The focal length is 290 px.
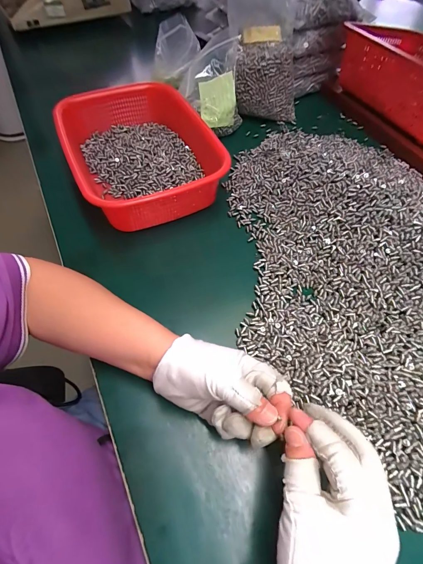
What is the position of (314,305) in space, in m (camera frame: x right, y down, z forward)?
(0.126, 0.029, 0.357)

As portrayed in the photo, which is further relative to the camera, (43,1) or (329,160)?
(43,1)

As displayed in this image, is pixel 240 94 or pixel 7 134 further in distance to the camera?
pixel 7 134

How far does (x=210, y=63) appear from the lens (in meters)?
0.48

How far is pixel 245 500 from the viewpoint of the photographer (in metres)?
0.26

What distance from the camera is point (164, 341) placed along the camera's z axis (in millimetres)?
267

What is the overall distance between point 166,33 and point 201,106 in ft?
0.42

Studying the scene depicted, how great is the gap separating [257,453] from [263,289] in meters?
0.18

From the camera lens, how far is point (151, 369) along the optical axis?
0.867 feet

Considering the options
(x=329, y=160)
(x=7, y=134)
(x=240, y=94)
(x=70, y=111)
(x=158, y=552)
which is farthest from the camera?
(x=7, y=134)

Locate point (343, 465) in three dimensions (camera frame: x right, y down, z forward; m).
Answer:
(0.087, 0.121, 0.192)

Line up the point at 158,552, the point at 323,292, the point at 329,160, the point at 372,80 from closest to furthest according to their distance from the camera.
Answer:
the point at 158,552
the point at 323,292
the point at 329,160
the point at 372,80

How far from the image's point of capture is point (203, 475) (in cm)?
26.6

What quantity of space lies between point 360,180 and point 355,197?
3.1 cm

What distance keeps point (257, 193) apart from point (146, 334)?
296 millimetres

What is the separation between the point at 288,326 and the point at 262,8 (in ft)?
1.92

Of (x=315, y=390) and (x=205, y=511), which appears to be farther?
(x=315, y=390)

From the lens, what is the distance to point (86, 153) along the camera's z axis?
0.49m

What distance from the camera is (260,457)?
0.27 meters

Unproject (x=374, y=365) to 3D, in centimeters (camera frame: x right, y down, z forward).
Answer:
(17.3, 8.9, 30.8)

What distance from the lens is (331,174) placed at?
1.403ft

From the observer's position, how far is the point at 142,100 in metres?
0.49

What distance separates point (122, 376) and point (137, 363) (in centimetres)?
5.3
